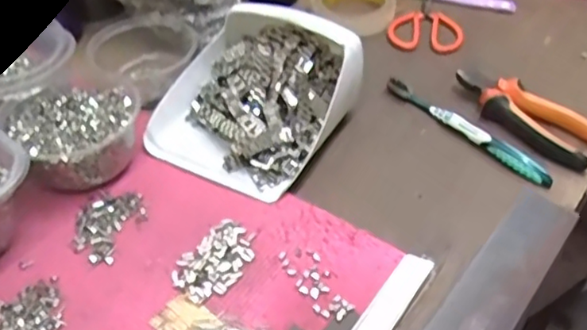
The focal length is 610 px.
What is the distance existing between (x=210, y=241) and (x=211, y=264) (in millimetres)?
22

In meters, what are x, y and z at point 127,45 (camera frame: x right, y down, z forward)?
(-0.180, -0.130, 0.665)

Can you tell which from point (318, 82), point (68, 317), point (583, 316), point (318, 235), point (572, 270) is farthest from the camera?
point (572, 270)

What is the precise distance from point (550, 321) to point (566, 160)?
591 mm

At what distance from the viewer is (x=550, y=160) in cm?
54.4

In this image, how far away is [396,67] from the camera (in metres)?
0.68

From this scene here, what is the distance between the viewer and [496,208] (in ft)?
1.65

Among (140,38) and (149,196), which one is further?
(140,38)

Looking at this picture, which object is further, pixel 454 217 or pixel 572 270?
pixel 572 270

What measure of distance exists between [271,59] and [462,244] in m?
0.24

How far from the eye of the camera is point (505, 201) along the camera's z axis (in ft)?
1.66

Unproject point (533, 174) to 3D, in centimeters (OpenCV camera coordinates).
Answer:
(20.6, 0.8, 52.9)

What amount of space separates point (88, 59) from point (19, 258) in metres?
0.21

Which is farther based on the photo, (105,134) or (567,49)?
(567,49)

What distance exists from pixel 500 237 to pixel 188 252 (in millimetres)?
241

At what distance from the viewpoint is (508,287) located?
45.0 centimetres

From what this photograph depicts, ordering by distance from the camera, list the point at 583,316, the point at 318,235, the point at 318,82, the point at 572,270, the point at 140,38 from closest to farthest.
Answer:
the point at 318,235
the point at 318,82
the point at 140,38
the point at 583,316
the point at 572,270

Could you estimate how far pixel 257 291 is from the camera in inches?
17.52

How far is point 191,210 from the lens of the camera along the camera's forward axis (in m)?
0.51

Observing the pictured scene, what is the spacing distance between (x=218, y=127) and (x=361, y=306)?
0.21m

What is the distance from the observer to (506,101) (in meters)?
0.57

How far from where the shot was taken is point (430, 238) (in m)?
0.49

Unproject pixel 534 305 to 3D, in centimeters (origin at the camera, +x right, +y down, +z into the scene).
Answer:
(52.8, 30.9, 134.8)
